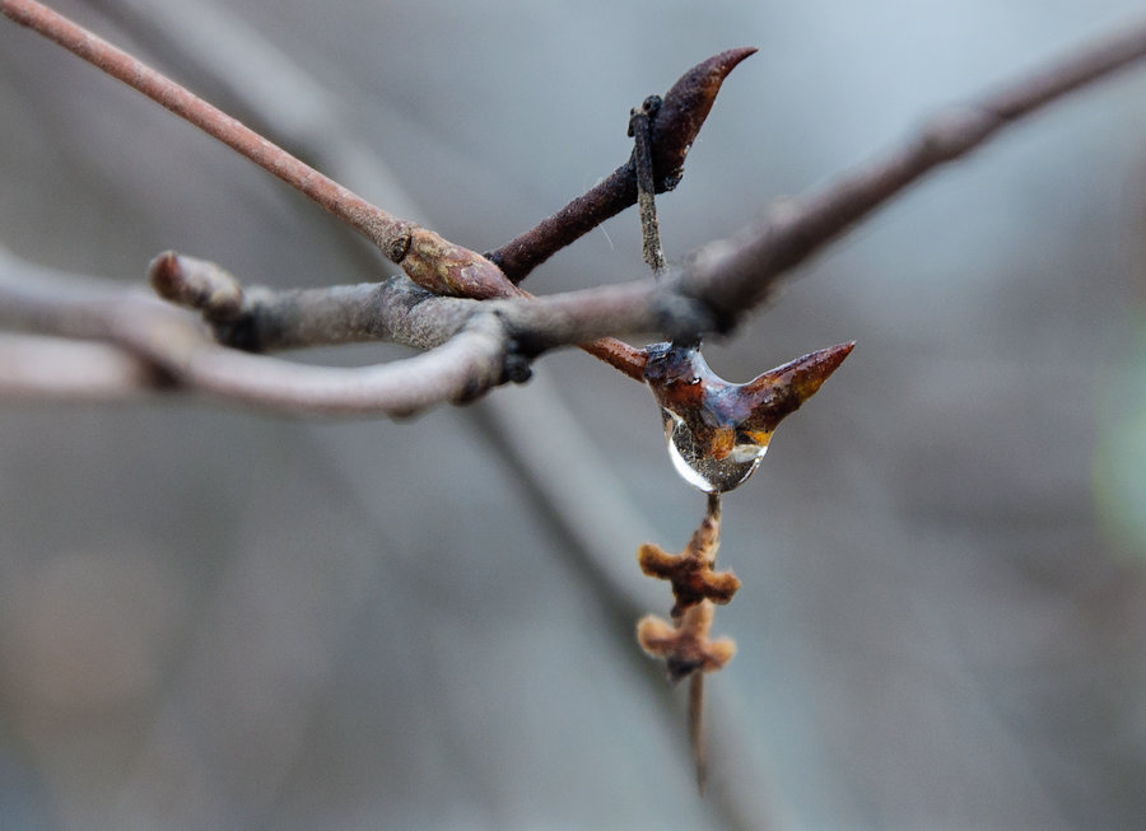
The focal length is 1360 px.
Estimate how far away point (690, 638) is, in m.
0.063
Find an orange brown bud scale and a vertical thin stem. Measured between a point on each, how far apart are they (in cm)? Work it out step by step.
Orange brown bud scale: pixel (728, 409), depth ≈ 5.7 cm
Vertical thin stem: pixel (698, 676), depth ≈ 6.2 cm
Offset in the image plane ≈ 1.2 cm
Depth offset = 6.2 - 5.7 = 0.5 cm
Distance = √(offset in the image plane² + depth offset²) = √(1.2² + 0.5²) = 1.3 cm
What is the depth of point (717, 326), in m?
0.048
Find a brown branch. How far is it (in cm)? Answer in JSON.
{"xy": [624, 177], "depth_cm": 5.7}
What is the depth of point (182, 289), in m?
0.068
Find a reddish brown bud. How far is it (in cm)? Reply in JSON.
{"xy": [688, 113], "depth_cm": 5.6}
